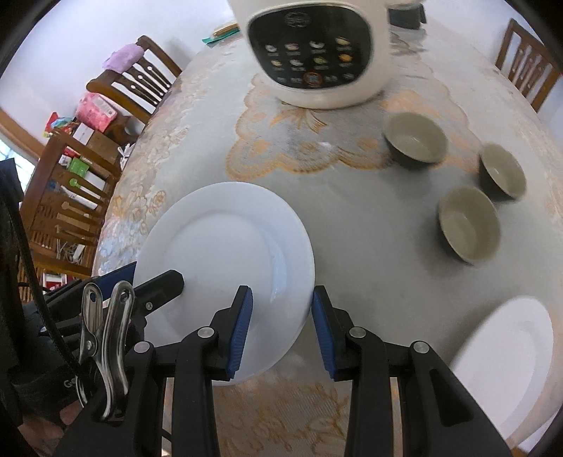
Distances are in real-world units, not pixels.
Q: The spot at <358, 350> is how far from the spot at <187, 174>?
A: approx. 10.1 in
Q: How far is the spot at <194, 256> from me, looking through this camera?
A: approx. 6.0 in
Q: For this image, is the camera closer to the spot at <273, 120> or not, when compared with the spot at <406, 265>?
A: no
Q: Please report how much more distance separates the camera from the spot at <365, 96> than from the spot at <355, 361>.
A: approx. 4.9 in
